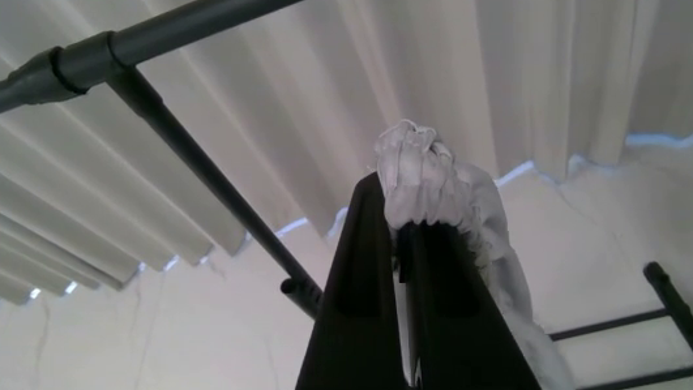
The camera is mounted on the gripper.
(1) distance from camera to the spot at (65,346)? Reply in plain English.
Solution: The depth at the spot at (65,346) is 1.64 m.
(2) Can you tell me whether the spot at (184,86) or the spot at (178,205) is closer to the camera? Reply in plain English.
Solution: From the camera's viewpoint, the closer of the spot at (184,86) and the spot at (178,205) is the spot at (184,86).
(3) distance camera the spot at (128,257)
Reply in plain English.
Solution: The distance between the camera and the spot at (128,257) comes out to 1.67 m.
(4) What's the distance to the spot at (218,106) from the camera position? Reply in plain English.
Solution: The depth of the spot at (218,106) is 1.13 m.
